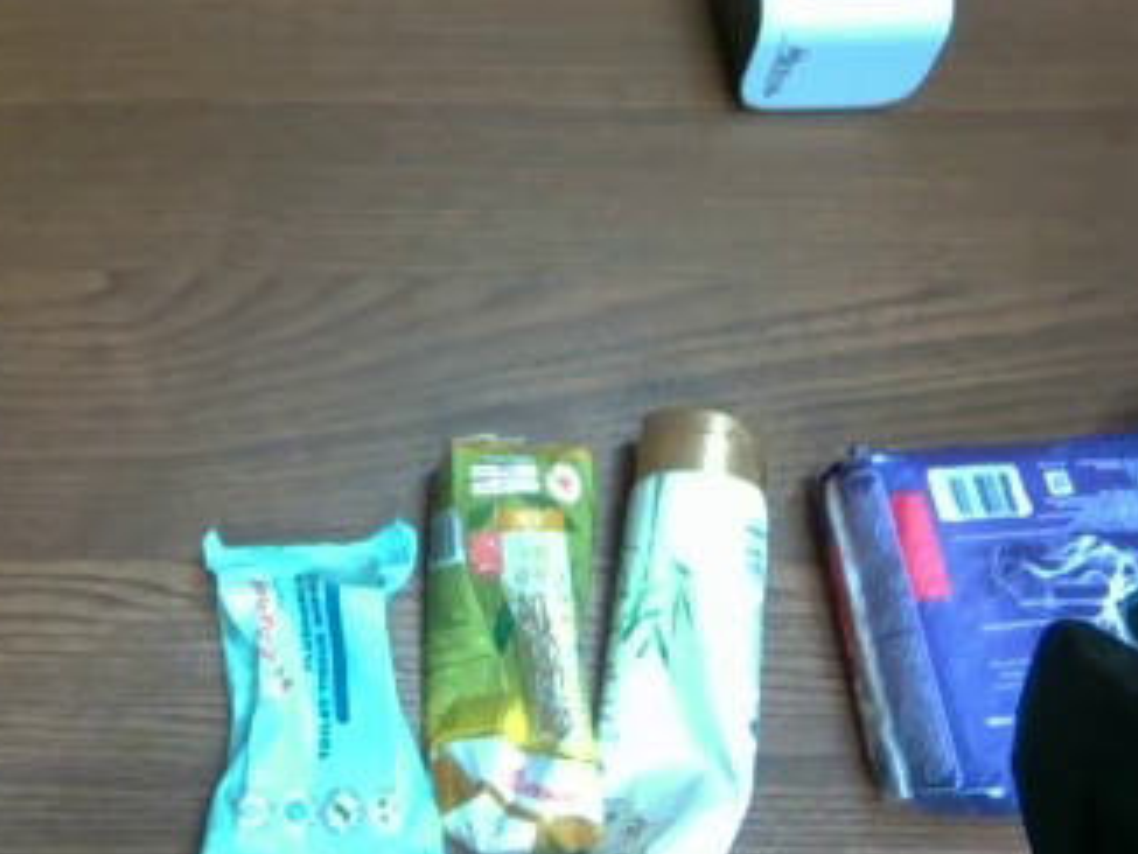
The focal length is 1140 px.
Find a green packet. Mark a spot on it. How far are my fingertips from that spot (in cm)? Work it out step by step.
Where the fingertips would meet: at (389, 685), depth ≈ 9.5 cm
Green packet: at (516, 495), depth ≈ 39.8 cm
Forward = object depth - fingertip depth = 39.8 - 9.5 = 30.3 cm
Right of the fingertips ≈ 4.1 cm
Down from the fingertips ≈ 4.0 cm
Distance = √(forward² + right² + down²) = √(30.3² + 4.1² + 4.0²) = 30.8 cm
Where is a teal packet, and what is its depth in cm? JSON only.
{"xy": [320, 838], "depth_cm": 36.6}
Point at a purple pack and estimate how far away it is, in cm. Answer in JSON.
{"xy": [992, 540], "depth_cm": 39.4}
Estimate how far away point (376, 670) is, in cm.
38.5
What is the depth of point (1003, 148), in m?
0.535
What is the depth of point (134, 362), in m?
0.460
